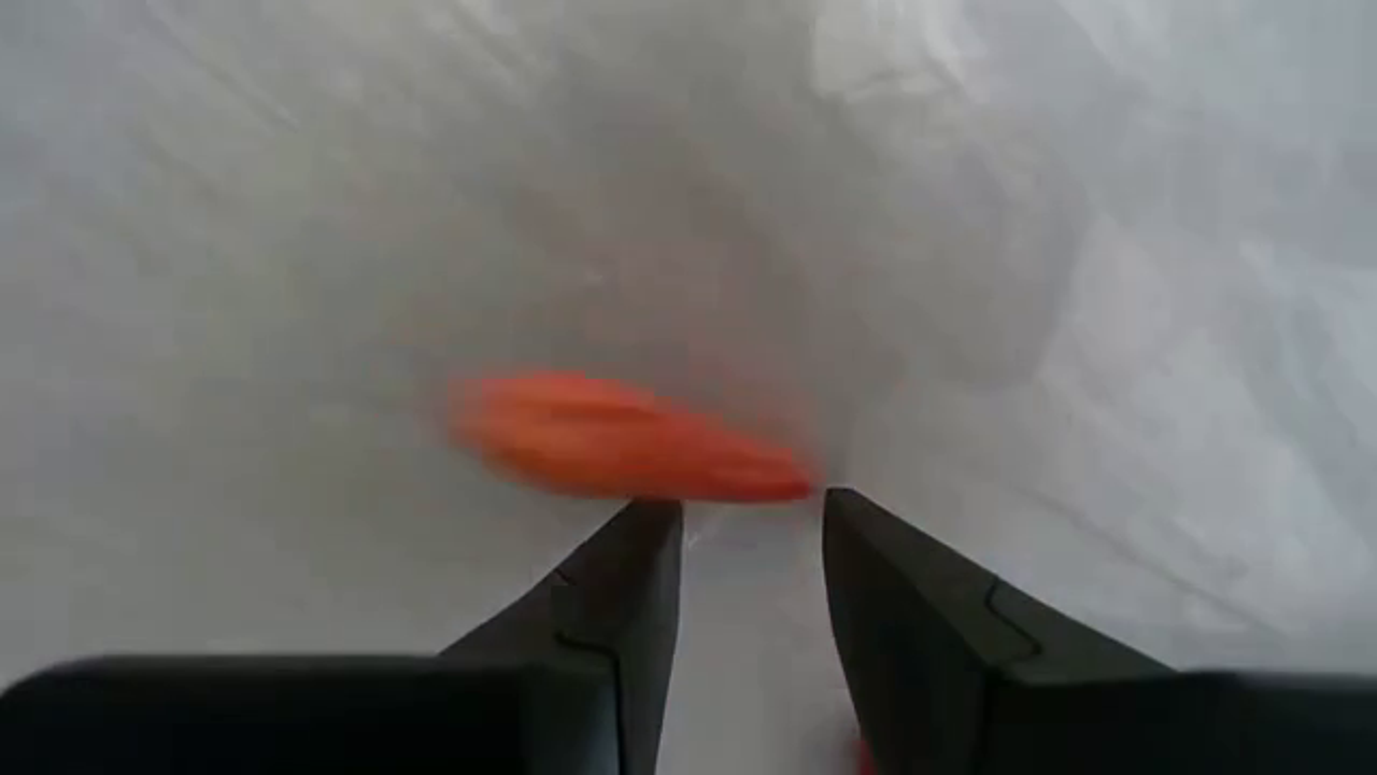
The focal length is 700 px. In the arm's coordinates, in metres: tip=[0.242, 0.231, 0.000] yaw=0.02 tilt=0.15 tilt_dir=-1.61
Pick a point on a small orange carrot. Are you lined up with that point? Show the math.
Small orange carrot: pixel (575, 431)
Going straight down, the gripper lands at: (757, 510)
Error right in the image: about -0.028 m
Error up in the image: about 0.014 m
Image right, in the arm's axes = (cos(yaw), sin(yaw)) = (cos(0.02), sin(0.02)) = (1.000, 0.020)
Image up, in the arm's axes = (-sin(yaw), cos(yaw)) = (-0.020, 1.000)
Move = error right * image right + error up * image up = -0.028 * (1.000, 0.020) + 0.014 * (-0.020, 1.000) = (-0.028, 0.013) m
New position = tip + move = (0.242, 0.231) + (-0.028, 0.013) = (0.214, 0.244) m
Length of the move = sqrt((-0.028)^2 + 0.013^2) = 0.031 m
Lined up (within 0.02 m)? 0.031 >= 0.02, so no
